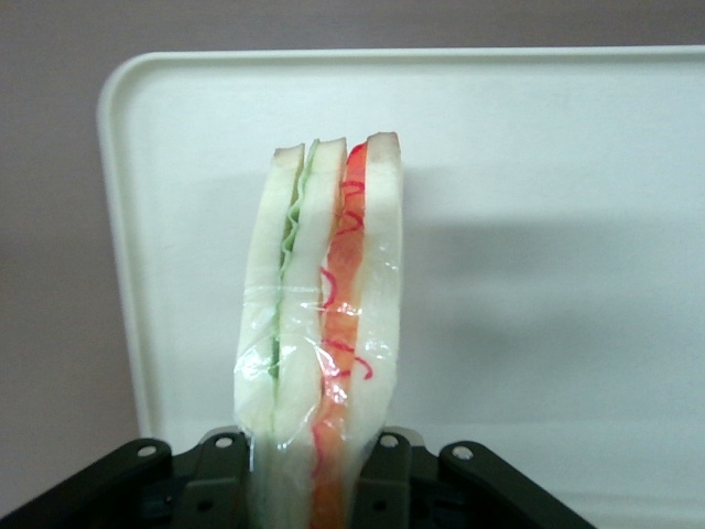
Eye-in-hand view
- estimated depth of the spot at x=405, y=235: 22.9 cm
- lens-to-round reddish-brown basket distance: Round reddish-brown basket not found
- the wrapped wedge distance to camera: 11.6 cm
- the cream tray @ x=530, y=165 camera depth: 21.5 cm
